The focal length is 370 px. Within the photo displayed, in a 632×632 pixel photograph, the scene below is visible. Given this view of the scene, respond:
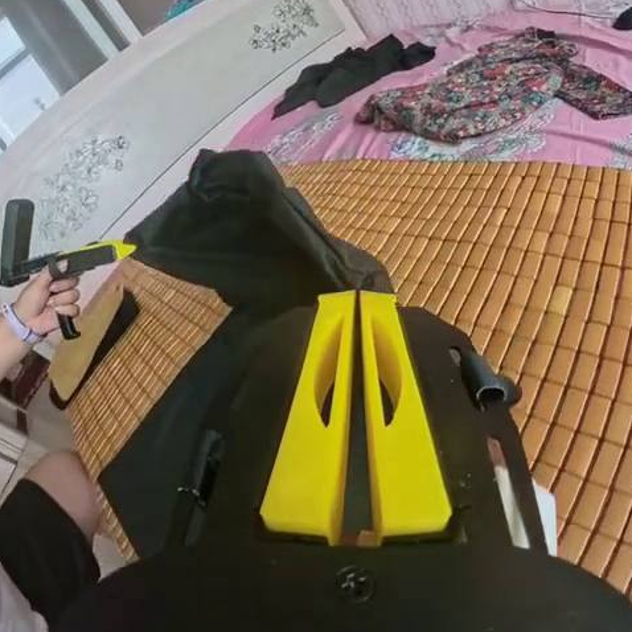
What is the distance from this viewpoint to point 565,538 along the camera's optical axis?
0.732ft

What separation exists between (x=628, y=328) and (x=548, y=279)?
4.33 inches

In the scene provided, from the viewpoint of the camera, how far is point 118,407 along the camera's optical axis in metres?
0.66

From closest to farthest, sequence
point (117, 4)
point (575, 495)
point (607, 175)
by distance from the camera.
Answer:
point (575, 495) < point (607, 175) < point (117, 4)

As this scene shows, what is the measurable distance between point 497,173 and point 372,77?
31.64 inches

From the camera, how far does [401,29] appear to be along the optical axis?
137.3 centimetres

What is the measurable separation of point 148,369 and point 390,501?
70.1 centimetres

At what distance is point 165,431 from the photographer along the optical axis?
0.54 meters

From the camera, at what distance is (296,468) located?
0.224ft

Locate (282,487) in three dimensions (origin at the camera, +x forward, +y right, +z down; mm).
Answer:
(65, -7, 32)

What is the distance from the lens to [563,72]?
0.58 metres

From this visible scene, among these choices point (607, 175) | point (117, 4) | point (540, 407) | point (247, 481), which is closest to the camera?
point (247, 481)

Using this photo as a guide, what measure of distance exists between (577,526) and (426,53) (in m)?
1.31

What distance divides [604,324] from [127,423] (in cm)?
72.8

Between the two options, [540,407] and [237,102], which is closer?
[540,407]

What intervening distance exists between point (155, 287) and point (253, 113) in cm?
85.7

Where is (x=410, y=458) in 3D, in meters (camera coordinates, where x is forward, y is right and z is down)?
(0.067, 0.018, 0.028)

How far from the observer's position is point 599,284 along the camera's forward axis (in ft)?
1.07

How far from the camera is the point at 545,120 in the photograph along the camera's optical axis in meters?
0.53

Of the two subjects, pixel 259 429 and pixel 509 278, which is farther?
pixel 509 278

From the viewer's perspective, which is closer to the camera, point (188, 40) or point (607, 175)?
point (607, 175)

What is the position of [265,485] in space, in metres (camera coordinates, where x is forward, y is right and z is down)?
(0.066, -0.010, 0.032)

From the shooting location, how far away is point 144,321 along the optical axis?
2.635 ft
